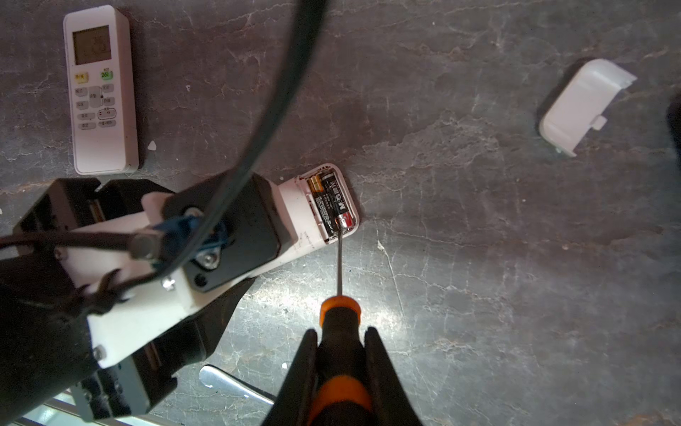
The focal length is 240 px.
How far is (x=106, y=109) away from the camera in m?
0.203

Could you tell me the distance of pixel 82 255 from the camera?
3.67 inches

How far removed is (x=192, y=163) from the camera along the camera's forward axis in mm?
211

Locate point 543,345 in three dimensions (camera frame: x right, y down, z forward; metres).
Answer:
(0.149, 0.093, 0.172)

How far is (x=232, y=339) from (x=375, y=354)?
18.9 cm

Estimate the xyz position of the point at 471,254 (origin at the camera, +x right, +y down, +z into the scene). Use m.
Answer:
(0.100, 0.033, 0.178)

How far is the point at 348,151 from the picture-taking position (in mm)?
189

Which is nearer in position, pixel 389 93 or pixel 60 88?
pixel 389 93

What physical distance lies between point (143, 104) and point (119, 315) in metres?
0.201

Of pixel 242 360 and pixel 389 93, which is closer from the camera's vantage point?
pixel 389 93

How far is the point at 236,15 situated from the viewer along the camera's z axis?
0.657 feet

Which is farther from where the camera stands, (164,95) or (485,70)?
(164,95)

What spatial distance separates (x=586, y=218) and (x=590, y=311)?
0.061 m

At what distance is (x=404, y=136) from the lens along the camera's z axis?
0.182 metres

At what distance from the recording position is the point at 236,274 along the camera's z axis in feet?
0.251

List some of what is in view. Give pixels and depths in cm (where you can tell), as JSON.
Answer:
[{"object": "screwdriver", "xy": [339, 306]}, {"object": "worktop", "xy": [479, 258], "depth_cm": 17.7}]

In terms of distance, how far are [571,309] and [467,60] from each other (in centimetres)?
18.1

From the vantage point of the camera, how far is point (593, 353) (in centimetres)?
16.7
